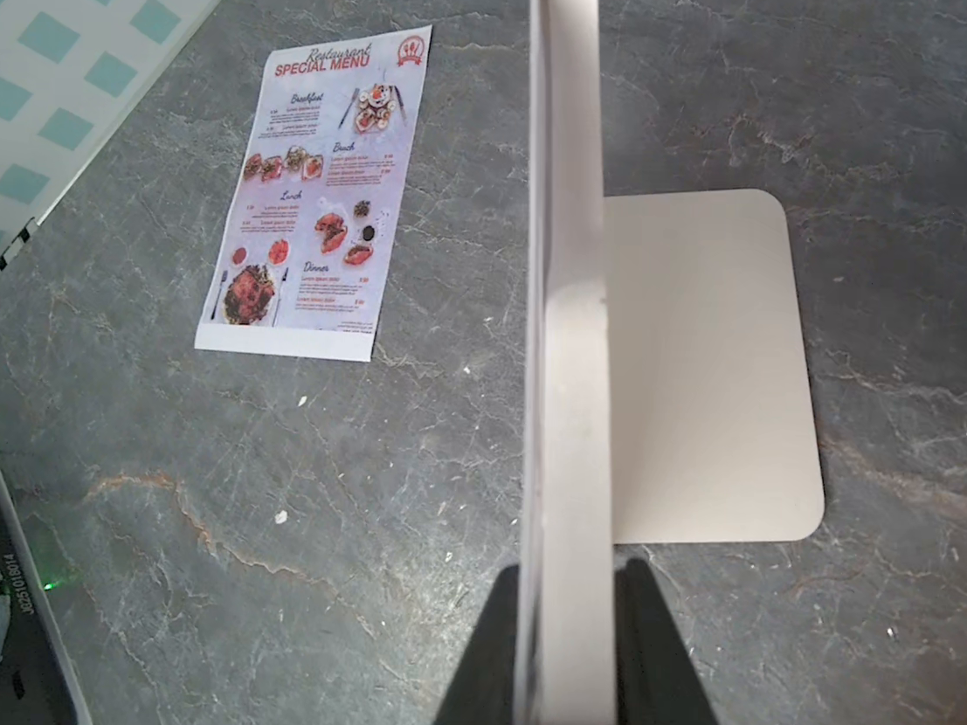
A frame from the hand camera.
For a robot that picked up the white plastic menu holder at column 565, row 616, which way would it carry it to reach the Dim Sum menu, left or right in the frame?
left

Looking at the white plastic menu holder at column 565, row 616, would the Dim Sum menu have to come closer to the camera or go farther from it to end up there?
closer

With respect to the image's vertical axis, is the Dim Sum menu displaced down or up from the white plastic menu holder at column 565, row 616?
up

